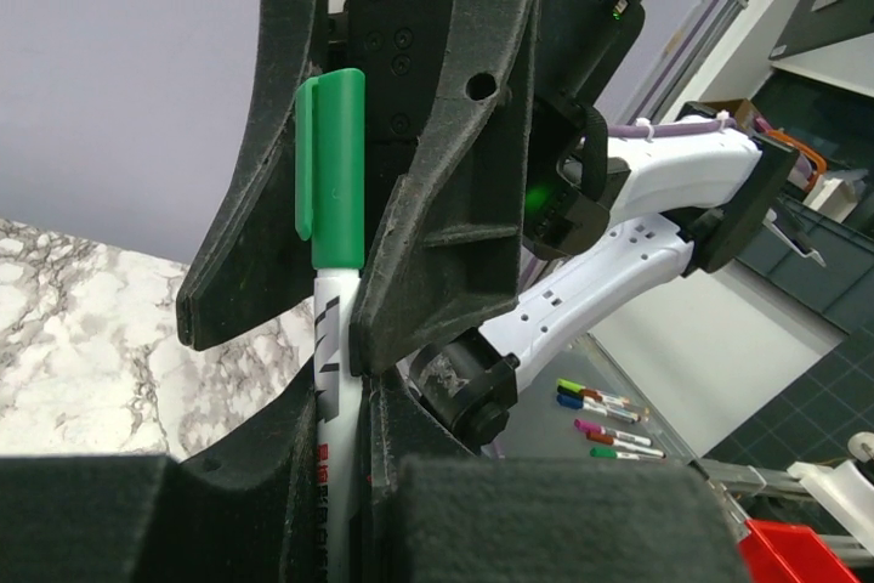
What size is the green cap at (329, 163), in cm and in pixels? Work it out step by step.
Real span: about 3.9 cm
Edges: (328, 267), (330, 73)
Span in the image = sqrt((330 - 328)^2 + (267 - 73)^2) = 194 px
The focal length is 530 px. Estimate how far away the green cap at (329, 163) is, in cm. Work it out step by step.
Distance from the camera = focal length * real span / span in the image = 530 * 3.9 / 194 = 10.7 cm
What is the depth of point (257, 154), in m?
0.145
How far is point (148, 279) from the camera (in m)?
0.552
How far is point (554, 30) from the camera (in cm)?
21.2
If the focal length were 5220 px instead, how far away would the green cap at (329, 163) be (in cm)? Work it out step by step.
Distance from the camera = focal length * real span / span in the image = 5220 * 3.9 / 194 = 104.9 cm
